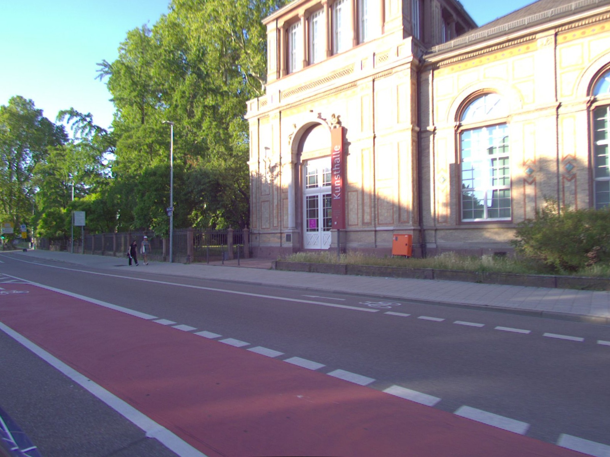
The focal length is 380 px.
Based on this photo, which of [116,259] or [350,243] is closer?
[350,243]

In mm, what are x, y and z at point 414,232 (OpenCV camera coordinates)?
(5175, 167, 18022)

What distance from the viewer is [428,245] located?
18.2m

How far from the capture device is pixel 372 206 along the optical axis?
19.5 meters

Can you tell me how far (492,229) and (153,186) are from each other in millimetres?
19686

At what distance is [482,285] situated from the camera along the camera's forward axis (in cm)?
1093

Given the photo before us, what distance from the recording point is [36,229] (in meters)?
63.4

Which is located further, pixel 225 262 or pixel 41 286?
pixel 225 262

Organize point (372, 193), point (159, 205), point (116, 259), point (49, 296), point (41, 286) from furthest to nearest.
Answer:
point (116, 259), point (159, 205), point (372, 193), point (41, 286), point (49, 296)

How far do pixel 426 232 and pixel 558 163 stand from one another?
5.91 m

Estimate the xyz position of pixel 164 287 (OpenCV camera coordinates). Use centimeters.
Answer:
(-479, 196, 1289)

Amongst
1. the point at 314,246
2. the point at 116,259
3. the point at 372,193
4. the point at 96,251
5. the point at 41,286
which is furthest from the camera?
the point at 96,251

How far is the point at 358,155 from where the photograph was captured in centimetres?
2020

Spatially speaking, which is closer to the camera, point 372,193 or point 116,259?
point 372,193

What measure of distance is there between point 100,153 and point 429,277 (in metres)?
32.3

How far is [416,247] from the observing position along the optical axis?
1795 centimetres

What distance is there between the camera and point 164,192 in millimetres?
24847

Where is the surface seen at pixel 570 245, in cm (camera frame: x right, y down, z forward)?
(735, 45, 1064)

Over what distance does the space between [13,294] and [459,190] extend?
57.3ft

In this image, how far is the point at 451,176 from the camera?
701 inches

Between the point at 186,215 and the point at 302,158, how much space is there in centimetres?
849

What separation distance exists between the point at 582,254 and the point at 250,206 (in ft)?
68.4

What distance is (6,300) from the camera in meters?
9.85
